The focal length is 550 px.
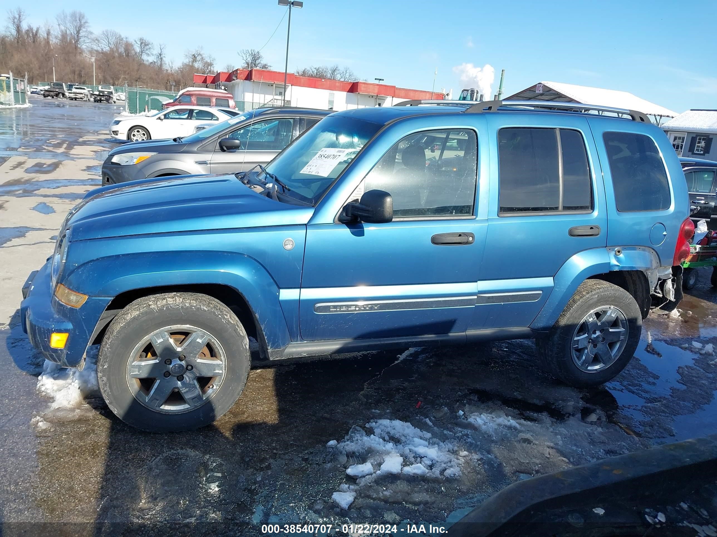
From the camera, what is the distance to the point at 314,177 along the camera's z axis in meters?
3.79

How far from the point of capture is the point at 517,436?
3.66m

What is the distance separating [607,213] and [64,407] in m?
4.01

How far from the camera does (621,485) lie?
2387 mm

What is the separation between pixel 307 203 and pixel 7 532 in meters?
2.30

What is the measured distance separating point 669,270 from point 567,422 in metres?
1.58

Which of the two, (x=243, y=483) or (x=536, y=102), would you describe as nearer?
(x=243, y=483)

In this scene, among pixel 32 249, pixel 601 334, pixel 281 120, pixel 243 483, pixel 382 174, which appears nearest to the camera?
pixel 243 483

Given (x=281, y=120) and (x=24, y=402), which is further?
(x=281, y=120)

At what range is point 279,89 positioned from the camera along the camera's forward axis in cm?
4762

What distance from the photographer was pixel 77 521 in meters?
2.63

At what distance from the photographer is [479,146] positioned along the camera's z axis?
3781 millimetres

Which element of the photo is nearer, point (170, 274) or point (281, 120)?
point (170, 274)

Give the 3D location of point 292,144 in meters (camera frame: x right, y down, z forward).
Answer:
(-0.55, -1.03, 4.57)

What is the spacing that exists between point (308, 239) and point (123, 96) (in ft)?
238

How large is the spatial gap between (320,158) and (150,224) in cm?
130

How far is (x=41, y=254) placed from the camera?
254 inches

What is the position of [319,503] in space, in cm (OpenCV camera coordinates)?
(-20, 122, 286)

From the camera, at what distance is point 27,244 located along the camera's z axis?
681 cm

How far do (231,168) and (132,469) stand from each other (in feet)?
17.1

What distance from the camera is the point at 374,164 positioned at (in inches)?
139

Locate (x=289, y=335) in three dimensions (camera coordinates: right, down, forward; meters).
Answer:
(-0.44, 0.42, 3.48)

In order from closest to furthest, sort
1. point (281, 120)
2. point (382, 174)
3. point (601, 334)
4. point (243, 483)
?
point (243, 483)
point (382, 174)
point (601, 334)
point (281, 120)
